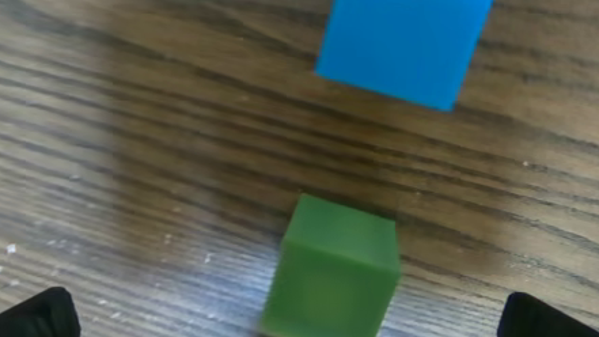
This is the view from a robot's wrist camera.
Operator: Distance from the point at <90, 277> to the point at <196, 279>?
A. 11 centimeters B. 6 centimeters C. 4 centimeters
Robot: C. 4 centimeters
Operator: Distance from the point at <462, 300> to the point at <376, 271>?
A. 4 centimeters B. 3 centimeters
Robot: A. 4 centimeters
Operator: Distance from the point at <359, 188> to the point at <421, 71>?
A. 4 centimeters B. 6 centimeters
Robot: A. 4 centimeters
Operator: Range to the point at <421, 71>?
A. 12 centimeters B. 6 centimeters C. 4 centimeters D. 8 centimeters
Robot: D. 8 centimeters
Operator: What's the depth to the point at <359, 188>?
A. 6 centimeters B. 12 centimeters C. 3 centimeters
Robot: B. 12 centimeters
